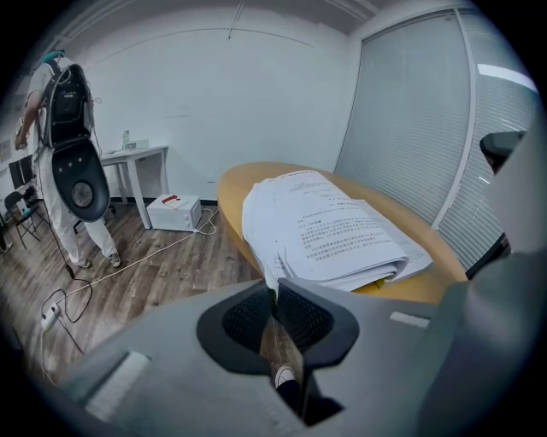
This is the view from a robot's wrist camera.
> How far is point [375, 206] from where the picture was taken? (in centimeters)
The camera is 39.0cm from point [375, 206].
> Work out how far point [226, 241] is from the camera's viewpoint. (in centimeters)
About 117.8cm.
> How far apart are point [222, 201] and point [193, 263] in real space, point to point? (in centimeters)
Looks like 93.5cm.
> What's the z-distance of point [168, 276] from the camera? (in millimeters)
738mm from the camera.
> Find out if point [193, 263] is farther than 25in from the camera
Yes.
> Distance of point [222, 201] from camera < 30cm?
Yes.
